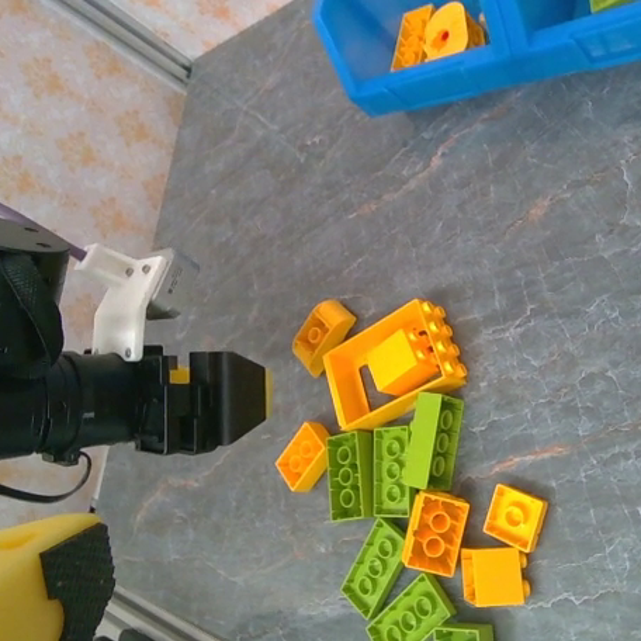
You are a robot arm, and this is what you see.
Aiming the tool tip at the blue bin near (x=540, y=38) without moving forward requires 10.5 centimetres to the right and 8.9 centimetres up.
